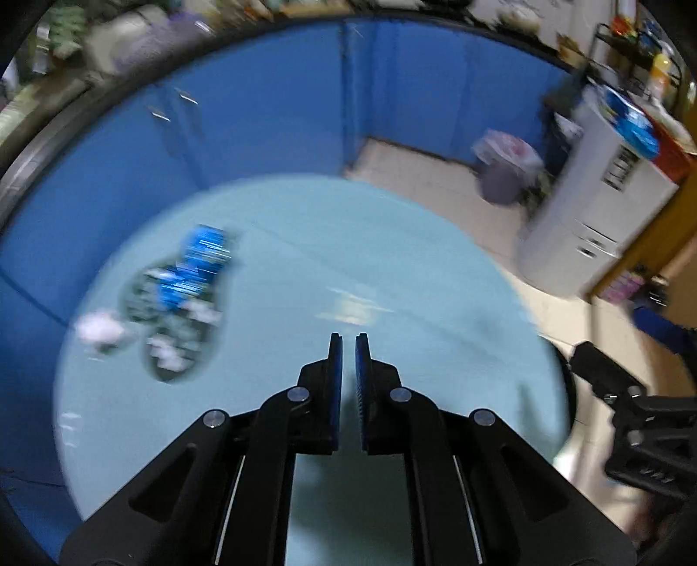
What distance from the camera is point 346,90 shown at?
85.0cm

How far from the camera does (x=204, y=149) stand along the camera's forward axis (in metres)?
0.421

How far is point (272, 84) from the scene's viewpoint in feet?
1.638

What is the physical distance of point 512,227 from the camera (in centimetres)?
104.8

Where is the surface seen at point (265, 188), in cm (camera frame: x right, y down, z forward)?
(-10.0, -11.2, 30.5)

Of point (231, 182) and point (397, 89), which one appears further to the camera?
point (397, 89)

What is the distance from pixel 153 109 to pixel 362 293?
1.394 feet

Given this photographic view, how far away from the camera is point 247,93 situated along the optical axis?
448 millimetres

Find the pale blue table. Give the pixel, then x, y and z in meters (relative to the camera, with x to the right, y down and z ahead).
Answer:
[436, 269], at (0.079, -0.009, 0.231)

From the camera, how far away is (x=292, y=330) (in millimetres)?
208

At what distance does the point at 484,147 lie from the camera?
97.3cm

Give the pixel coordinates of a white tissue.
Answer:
(100, 328)

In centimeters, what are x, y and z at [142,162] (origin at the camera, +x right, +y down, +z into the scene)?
(-32.5, -18.6, 30.3)

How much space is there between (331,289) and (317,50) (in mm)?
778

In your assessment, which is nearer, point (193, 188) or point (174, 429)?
point (174, 429)

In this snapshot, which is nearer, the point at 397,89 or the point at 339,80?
the point at 339,80

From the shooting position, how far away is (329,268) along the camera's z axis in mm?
237

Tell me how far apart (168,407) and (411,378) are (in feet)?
0.662

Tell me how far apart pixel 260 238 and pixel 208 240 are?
0.177 feet
